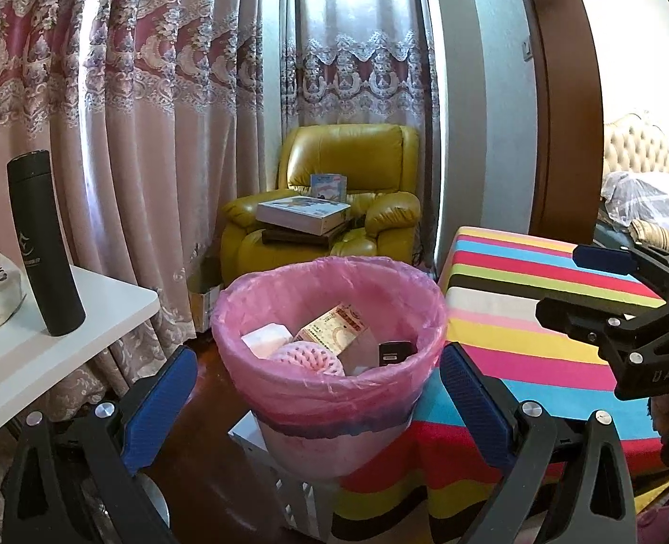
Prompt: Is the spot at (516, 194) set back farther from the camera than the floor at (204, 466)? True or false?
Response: true

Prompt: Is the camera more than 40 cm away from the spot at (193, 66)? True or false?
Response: true

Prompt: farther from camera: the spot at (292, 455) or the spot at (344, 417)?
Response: spot at (292, 455)

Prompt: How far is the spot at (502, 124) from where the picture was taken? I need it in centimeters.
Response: 110.5

